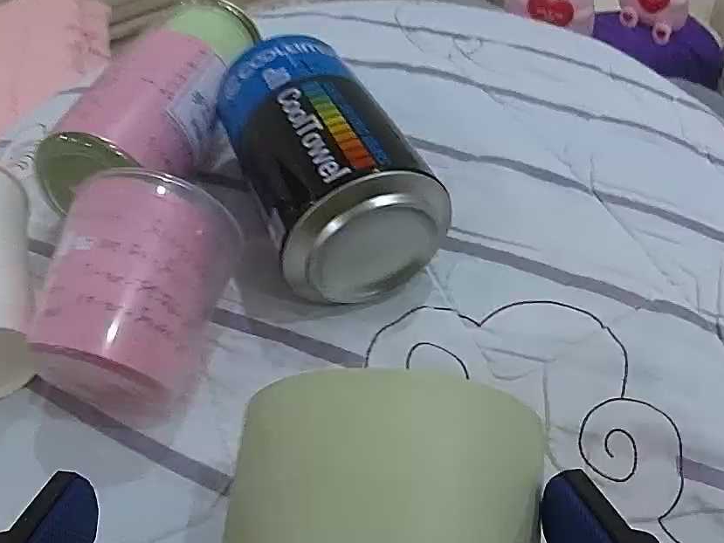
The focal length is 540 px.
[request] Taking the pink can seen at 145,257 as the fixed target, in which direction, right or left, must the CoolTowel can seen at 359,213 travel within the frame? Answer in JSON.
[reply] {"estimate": "left"}
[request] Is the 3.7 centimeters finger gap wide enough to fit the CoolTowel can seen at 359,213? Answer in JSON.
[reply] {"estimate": false}
